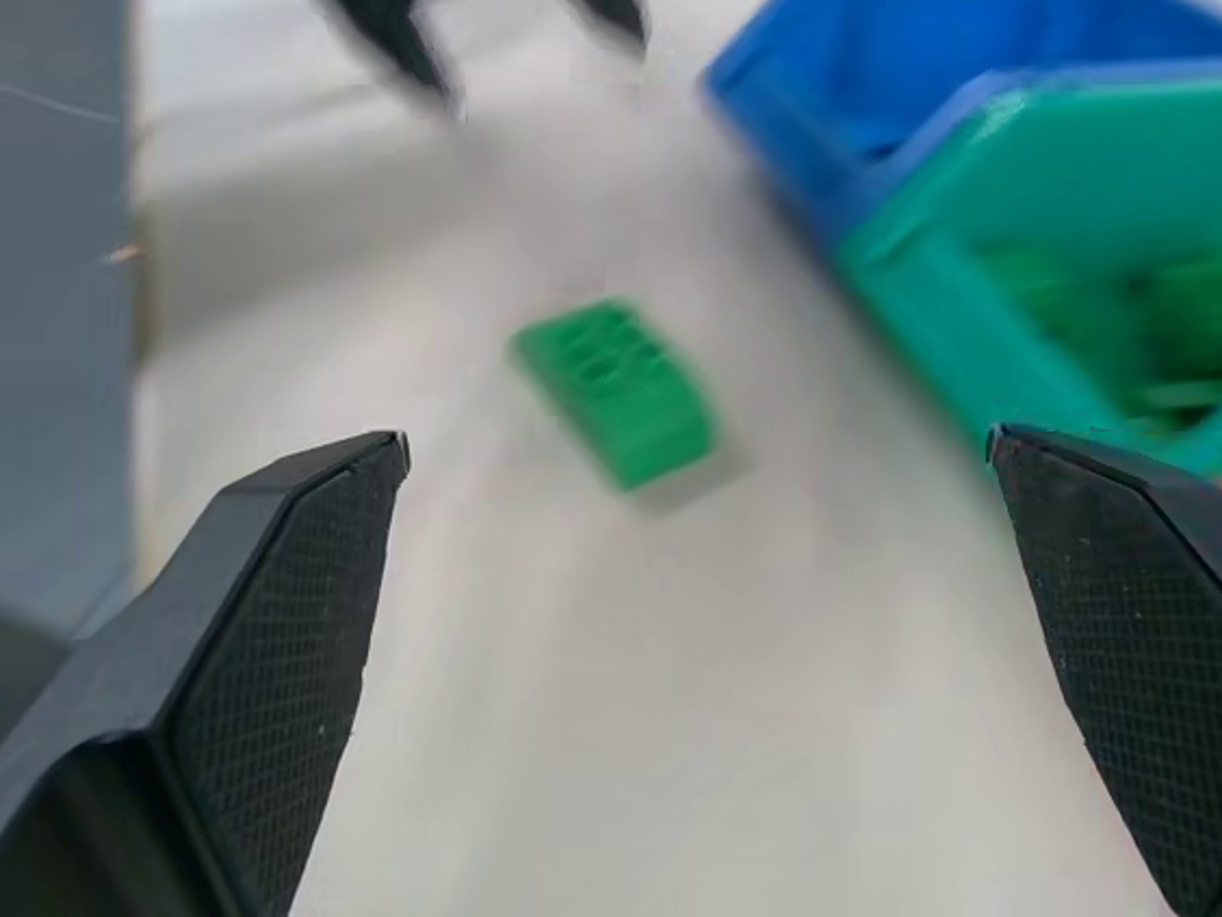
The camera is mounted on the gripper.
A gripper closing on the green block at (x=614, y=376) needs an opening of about 34 millimeters.
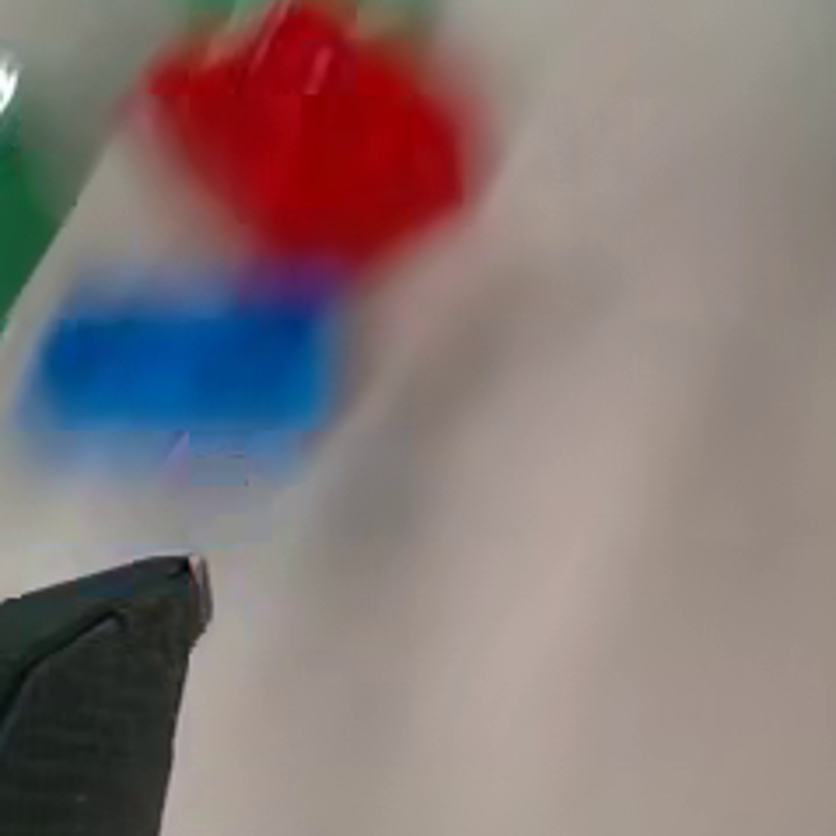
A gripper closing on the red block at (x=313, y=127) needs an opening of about 31 millimeters.
